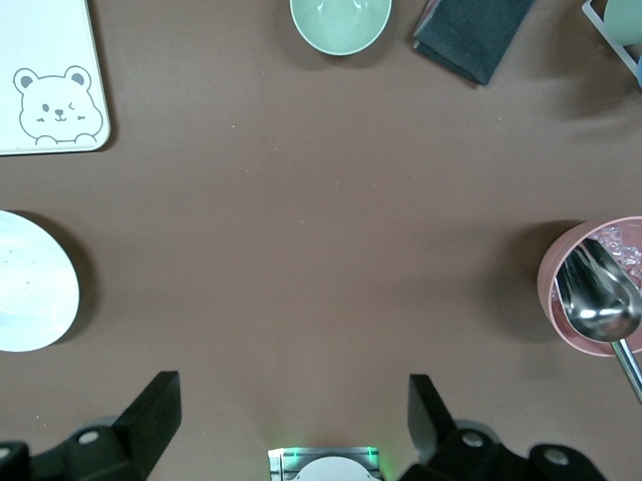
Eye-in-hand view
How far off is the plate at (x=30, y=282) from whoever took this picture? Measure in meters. ~0.600 m
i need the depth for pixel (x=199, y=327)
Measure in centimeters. ~62.5 cm
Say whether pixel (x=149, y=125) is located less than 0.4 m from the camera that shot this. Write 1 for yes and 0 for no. 0
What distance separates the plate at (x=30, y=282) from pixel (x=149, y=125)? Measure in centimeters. ~31.6 cm
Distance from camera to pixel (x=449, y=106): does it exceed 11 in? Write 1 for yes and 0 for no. 1
